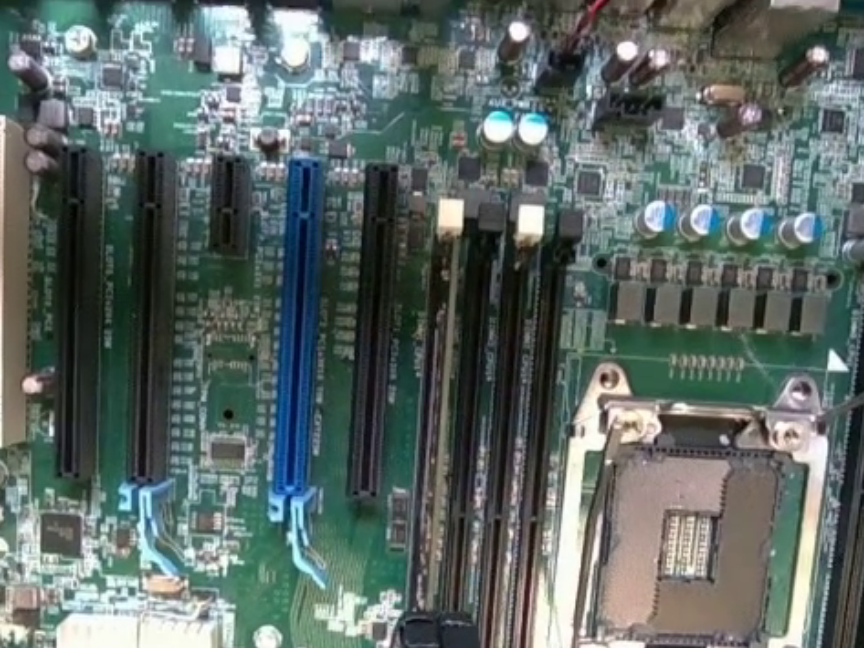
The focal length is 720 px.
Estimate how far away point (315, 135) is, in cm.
19.6
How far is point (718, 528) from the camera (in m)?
0.206
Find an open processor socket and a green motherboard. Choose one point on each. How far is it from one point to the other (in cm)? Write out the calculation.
Open processor socket: pixel (687, 532), depth ≈ 20.7 cm
Green motherboard: pixel (232, 349), depth ≈ 20.2 cm
Difference in the image plane ≈ 14.0 cm
Depth difference = 20.7 − 20.2 = 0.5 cm
Straight-line distance = √(difference in the image plane² + depth difference²) = √(14.0² + 0.5²) = 14.0 cm
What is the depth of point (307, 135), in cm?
19.6
